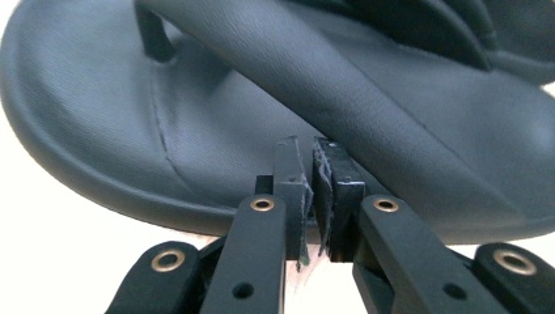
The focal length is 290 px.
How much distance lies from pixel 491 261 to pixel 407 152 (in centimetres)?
4.6

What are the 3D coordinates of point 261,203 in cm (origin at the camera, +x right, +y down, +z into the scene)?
(-0.4, 1.2, 7.4)

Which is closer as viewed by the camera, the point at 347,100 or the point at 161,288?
the point at 161,288

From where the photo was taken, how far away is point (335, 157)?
0.089m

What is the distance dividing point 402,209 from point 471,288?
0.078 feet

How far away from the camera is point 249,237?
62mm

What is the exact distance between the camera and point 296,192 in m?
0.078

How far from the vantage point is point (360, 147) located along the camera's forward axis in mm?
97

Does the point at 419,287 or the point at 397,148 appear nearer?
the point at 419,287

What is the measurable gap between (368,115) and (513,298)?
0.061 metres

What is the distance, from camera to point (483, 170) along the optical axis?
0.165 meters

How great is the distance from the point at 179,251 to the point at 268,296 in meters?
0.022

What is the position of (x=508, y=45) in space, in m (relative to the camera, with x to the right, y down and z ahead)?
(0.176, -0.085, 0.214)

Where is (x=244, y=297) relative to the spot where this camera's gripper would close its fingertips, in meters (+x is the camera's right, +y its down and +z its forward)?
(-0.016, 0.024, -0.059)

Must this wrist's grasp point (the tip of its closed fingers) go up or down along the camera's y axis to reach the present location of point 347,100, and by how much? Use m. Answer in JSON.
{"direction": "up", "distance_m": 0.021}

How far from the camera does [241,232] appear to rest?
2.50 inches

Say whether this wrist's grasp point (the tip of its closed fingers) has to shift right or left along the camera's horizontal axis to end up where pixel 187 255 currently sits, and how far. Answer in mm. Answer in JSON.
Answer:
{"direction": "left", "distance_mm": 28}

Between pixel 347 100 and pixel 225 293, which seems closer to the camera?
pixel 225 293

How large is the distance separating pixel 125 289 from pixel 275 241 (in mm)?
29

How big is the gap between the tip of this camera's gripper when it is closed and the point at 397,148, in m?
0.035

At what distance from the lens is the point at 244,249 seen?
59 millimetres

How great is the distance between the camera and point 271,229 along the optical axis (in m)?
0.064

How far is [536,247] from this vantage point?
0.473 feet

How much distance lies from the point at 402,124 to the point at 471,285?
0.196 feet

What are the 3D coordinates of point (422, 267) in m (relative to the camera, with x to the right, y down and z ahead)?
(0.027, 0.021, 0.052)
